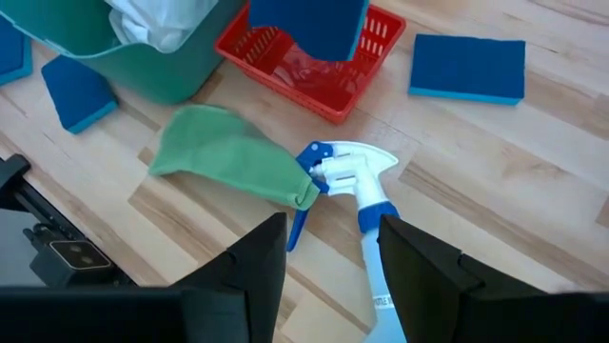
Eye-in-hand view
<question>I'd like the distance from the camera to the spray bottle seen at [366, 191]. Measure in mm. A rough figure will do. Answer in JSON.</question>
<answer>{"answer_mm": 251}</answer>
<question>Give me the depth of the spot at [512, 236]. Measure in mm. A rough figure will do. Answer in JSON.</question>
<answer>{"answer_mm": 273}</answer>
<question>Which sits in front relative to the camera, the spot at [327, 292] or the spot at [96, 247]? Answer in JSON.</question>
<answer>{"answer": "spot at [327, 292]"}</answer>
